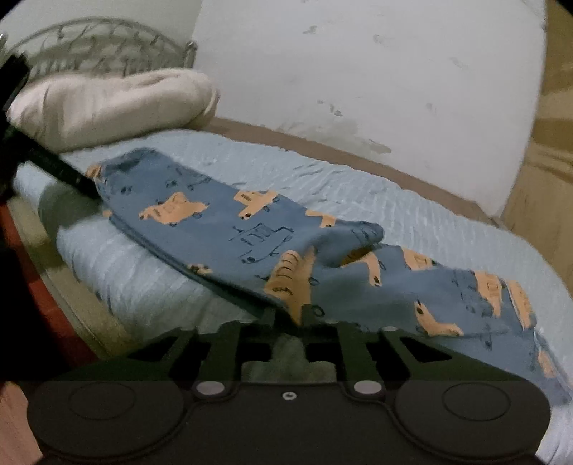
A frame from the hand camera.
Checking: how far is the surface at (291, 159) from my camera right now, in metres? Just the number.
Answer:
0.646
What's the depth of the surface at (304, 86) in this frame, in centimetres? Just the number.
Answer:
136.0
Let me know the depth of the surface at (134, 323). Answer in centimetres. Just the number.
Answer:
15.5
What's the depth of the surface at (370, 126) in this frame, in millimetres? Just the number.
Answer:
1306
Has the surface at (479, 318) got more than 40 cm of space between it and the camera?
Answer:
no
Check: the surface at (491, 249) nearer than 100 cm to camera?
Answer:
yes
